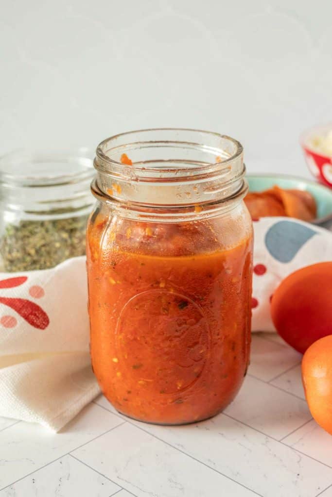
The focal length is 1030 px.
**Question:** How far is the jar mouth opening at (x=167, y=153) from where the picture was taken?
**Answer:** 491 millimeters.

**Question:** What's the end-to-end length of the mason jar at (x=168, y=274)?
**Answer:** 130 millimeters.

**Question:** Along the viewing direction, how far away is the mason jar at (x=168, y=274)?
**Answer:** 442 millimeters.

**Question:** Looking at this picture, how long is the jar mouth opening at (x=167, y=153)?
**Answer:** 69 millimeters.

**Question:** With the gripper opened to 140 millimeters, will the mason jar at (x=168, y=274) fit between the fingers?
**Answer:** Yes.

